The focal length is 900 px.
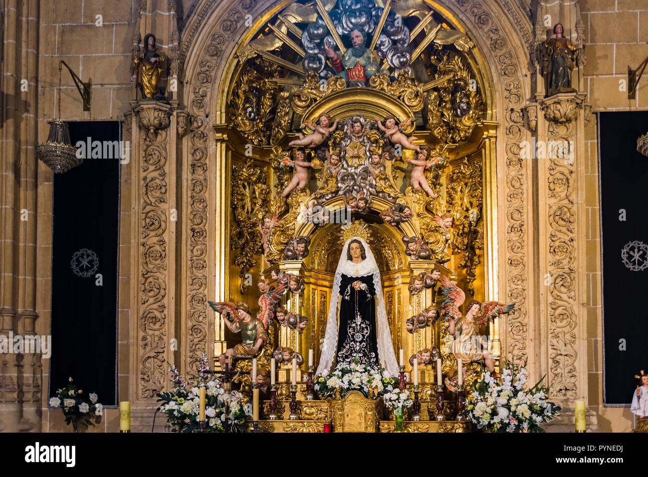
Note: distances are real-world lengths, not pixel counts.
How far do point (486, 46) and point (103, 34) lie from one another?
6.81 m

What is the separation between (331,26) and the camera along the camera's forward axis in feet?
54.2

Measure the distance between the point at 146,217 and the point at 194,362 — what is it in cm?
256

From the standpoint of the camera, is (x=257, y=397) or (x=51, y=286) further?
(x=51, y=286)

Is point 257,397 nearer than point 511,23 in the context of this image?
Yes

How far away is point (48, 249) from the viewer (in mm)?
15547

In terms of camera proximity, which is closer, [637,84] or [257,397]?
[257,397]

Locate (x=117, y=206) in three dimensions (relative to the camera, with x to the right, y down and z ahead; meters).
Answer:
(-3.57, -0.55, 15.55)

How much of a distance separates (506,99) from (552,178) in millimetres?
1696

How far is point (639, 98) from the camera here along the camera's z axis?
15312 mm

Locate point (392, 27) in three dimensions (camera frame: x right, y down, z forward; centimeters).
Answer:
(124, -384, 1634)

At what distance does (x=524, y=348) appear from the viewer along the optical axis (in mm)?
14766

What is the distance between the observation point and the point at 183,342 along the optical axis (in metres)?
15.1

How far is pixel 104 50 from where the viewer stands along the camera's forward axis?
52.6 feet

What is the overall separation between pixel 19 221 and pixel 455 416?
26.3 feet

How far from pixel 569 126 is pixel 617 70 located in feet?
4.87

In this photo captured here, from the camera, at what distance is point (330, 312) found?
51.1 feet

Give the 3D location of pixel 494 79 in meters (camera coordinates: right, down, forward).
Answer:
(2.95, -2.75, 15.60)

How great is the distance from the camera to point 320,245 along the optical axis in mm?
16000

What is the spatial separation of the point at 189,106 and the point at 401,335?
546cm

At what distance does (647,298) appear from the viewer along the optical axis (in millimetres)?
14703
